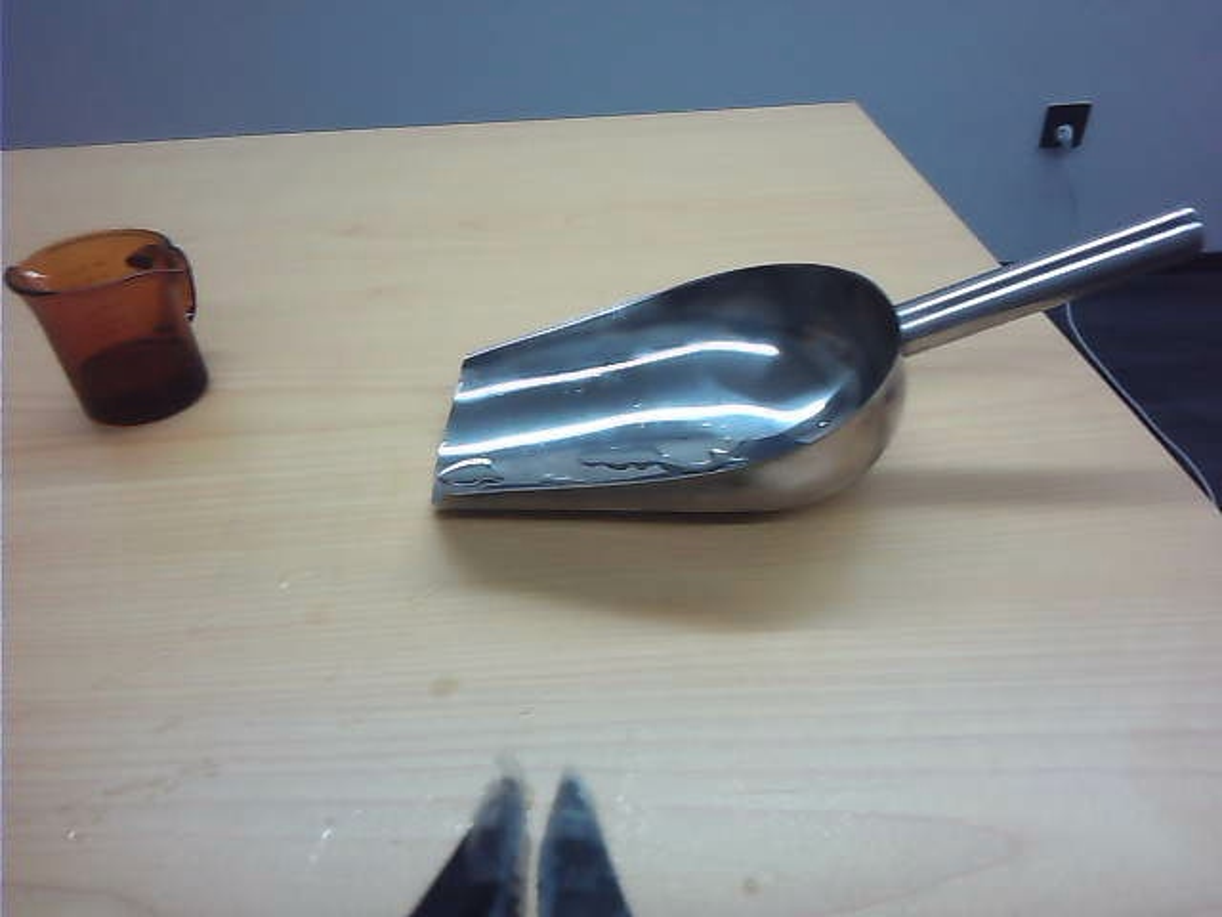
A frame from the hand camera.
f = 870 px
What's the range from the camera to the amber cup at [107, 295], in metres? About 0.324 m.
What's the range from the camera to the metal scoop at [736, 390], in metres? About 0.323 m.
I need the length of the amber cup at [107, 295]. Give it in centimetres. About 8.0 cm.
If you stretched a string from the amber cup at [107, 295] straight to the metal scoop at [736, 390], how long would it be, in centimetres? About 23.6 cm.
